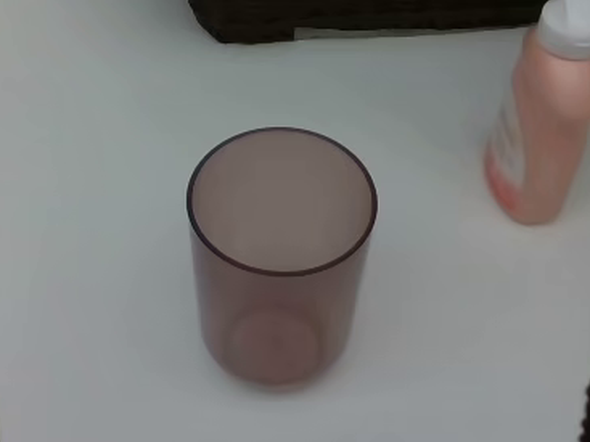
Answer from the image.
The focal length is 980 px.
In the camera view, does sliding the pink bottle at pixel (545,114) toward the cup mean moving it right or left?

left

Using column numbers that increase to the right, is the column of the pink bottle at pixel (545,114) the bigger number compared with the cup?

yes

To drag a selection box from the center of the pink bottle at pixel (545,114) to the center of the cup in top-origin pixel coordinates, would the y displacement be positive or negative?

positive

